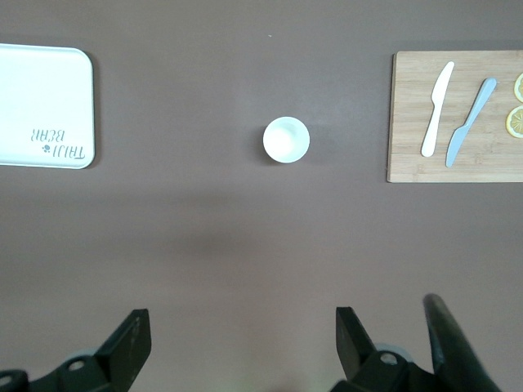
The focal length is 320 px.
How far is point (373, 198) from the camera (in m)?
0.620
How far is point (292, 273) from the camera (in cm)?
64.4
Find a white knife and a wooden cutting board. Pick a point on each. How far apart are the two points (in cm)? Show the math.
White knife: at (440, 87), depth ≈ 57.3 cm
Wooden cutting board: at (489, 157), depth ≈ 59.3 cm
Difference across the image ≈ 16.2 cm
Depth difference = 59.3 - 57.3 = 2.0 cm
Distance = sqrt(difference across the image^2 + depth difference^2) = sqrt(16.2^2 + 2.0^2) = 16.3 cm
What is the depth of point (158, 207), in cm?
62.6
